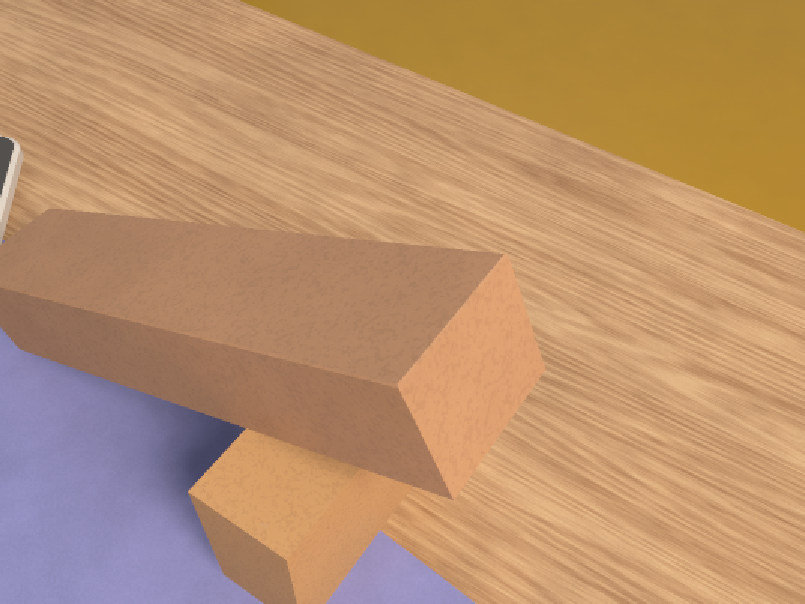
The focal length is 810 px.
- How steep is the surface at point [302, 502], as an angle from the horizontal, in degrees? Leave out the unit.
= 0
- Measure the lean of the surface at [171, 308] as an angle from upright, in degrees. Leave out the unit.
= 64
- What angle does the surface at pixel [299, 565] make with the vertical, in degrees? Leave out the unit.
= 0
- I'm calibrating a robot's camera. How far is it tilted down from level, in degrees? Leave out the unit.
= 51
